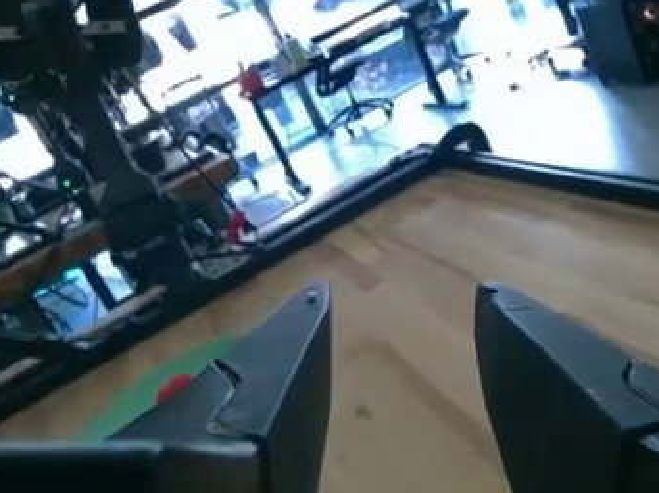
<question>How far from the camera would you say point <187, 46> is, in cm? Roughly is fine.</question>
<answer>Approximately 398 cm.</answer>
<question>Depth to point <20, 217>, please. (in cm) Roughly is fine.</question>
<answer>207 cm from the camera.</answer>
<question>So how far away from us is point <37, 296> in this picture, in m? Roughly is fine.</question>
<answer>About 1.72 m.</answer>
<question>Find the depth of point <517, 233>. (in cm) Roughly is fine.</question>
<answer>Roughly 56 cm.</answer>
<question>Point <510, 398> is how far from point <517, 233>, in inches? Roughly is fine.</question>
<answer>Roughly 19 in in a straight line.</answer>
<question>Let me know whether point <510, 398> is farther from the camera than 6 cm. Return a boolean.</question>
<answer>true</answer>
